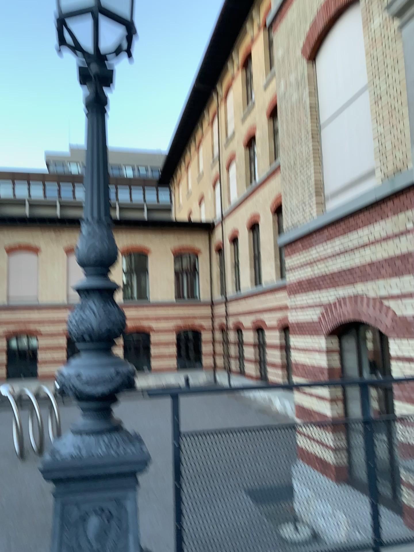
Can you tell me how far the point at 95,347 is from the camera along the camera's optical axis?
86.1 inches

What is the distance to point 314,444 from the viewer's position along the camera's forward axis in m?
2.51

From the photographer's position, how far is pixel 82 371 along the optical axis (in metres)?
2.13

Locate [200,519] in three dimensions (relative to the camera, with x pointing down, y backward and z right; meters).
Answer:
(1.23, -2.25, -0.03)

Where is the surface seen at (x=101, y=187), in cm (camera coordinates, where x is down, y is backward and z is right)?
(-43, -237, -54)

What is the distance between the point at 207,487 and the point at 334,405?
825mm

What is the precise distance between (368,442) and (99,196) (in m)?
1.98

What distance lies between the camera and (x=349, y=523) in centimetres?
243

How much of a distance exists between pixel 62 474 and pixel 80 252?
1.05 meters

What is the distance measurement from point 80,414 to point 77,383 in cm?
16

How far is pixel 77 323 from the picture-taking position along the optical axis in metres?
2.20

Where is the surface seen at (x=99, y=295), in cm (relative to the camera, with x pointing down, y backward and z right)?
(13, -227, -53)

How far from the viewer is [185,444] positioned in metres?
2.33

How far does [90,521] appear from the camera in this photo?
2002mm

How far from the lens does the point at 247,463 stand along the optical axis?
238 centimetres

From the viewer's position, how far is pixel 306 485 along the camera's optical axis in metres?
2.45
